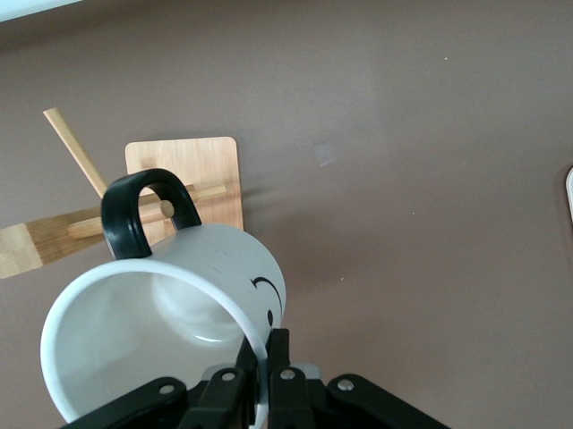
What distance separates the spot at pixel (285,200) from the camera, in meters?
0.516
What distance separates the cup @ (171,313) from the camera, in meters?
0.214
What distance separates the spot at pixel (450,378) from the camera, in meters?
0.560
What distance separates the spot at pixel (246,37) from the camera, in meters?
0.482
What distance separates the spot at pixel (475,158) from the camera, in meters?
0.509
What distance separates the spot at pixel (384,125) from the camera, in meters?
0.501
